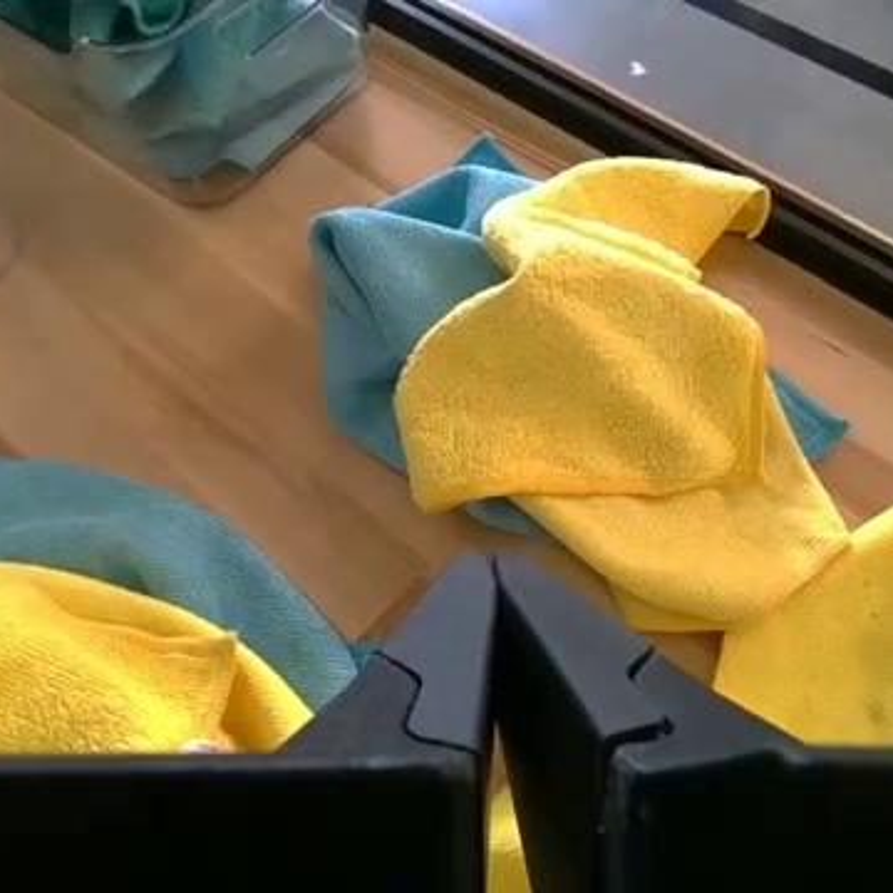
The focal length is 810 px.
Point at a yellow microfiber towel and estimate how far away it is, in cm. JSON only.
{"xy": [586, 398], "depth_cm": 30.2}
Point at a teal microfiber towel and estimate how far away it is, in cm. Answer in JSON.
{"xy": [55, 517], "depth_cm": 32.3}
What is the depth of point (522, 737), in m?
0.086
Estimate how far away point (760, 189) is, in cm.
36.3
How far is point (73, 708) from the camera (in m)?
0.251
